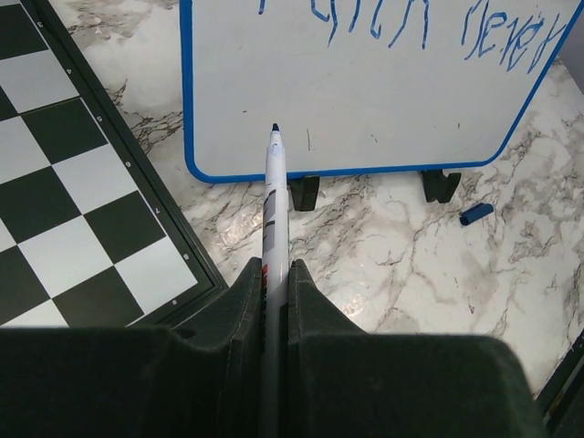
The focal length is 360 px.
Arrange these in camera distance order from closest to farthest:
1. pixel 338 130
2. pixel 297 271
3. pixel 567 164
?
pixel 297 271 < pixel 338 130 < pixel 567 164

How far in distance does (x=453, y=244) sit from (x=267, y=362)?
0.986 ft

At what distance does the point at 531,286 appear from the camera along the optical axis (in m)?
0.381

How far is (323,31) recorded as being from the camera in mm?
218

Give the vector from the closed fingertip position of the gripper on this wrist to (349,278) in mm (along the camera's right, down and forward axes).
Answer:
(53, 27, 148)

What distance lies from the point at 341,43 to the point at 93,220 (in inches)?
7.46

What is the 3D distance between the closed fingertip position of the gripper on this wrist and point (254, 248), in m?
0.125

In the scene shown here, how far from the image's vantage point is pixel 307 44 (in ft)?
0.719

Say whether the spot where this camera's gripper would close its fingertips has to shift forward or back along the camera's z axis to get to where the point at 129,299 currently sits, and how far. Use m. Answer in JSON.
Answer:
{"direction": "forward", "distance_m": 0.063}

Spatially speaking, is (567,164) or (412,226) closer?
(412,226)

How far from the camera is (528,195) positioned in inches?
16.48

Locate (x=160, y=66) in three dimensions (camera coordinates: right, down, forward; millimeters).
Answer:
(-106, -124, 281)

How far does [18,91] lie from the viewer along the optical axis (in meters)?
0.217

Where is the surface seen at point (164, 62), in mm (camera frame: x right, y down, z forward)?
(-103, -128, 283)

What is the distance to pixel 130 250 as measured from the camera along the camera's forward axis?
0.219 m

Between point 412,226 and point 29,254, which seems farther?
point 412,226

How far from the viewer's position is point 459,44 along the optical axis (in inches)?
10.09

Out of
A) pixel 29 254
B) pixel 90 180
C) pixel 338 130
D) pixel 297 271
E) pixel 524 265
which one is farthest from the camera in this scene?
pixel 524 265

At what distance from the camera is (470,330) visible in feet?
1.094

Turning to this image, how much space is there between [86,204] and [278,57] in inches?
5.82

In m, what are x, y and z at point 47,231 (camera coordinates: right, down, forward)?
(-0.142, 0.005, 0.204)

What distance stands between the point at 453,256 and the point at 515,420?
1.138ft

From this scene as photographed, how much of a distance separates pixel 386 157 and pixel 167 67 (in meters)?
0.192

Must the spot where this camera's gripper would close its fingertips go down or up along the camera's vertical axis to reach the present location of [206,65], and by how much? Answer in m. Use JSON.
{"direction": "up", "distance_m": 0.110}

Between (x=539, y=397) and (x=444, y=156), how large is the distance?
0.254m

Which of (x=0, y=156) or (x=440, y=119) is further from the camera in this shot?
(x=440, y=119)

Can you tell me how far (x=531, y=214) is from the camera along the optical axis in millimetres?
412
